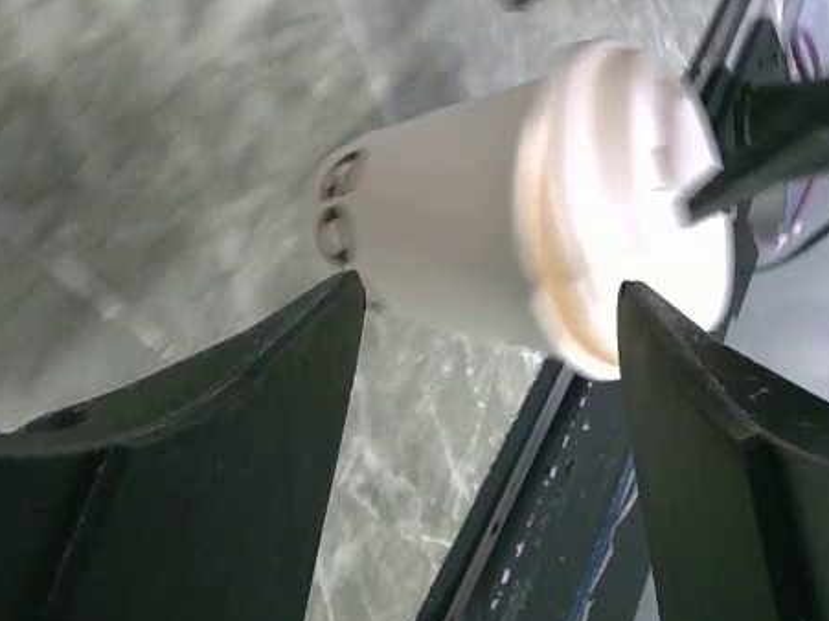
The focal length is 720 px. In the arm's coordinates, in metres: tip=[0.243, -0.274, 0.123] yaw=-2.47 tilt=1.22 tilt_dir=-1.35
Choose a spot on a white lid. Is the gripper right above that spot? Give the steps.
White lid: at (631, 144)
Where the gripper would land: (218, 292)
Error right in the picture ≈ 0.032 m
Error up in the picture ≈ 0.035 m
Picture right, in the arm's axes = (cos(yaw), sin(yaw)) = (cos(-2.47), sin(-2.47)) = (-0.783, -0.622)
Picture up, in the arm's axes = (-sin(yaw), cos(yaw)) = (0.622, -0.783)
Move = error right × picture right + error up × picture up = 0.032 × (-0.783, -0.622) + 0.035 × (0.622, -0.783) = (-0.003, -0.047) m
New position = tip + move = (0.243, -0.274) + (-0.003, -0.047) = (0.240, -0.321) m
Length of the move = √((-0.003)² + (-0.047)²) = 0.047 m
Lined up (within 0.02 m)? 0.047 ≥ 0.02, so no
